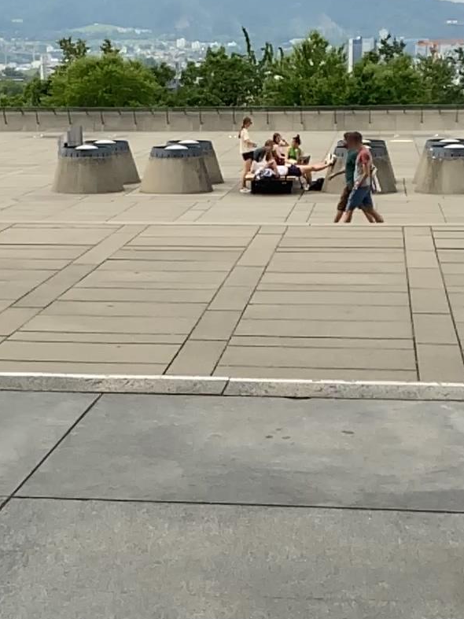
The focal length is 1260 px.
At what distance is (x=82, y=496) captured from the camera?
4045 millimetres

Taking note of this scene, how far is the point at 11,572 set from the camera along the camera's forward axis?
11.2 ft

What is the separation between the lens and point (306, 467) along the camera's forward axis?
436 centimetres

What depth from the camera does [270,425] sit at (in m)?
4.89

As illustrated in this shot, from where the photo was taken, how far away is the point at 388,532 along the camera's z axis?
3726 millimetres
